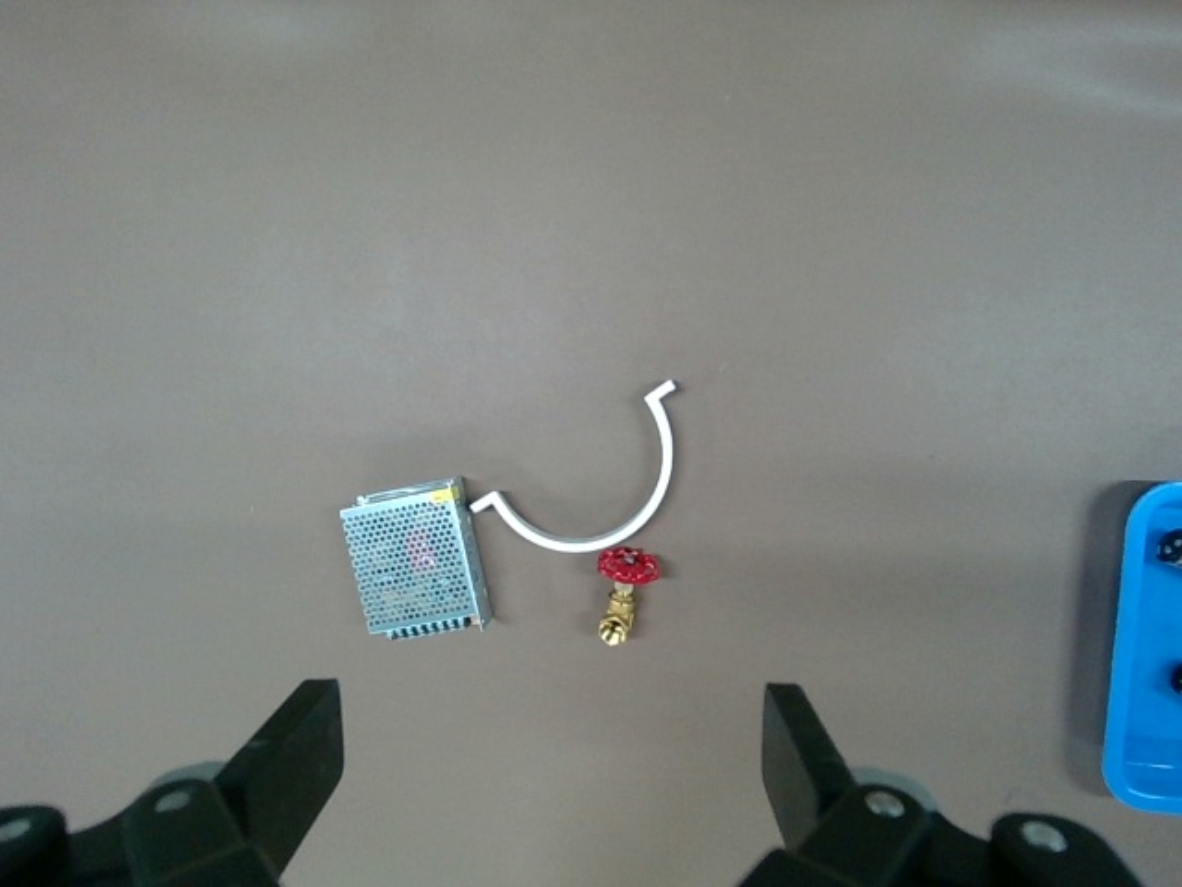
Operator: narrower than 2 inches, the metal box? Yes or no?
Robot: No.
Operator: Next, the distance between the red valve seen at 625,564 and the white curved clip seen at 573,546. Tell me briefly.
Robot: Close to 1.9 inches.
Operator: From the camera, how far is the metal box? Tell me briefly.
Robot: Depth: 23.4 inches.
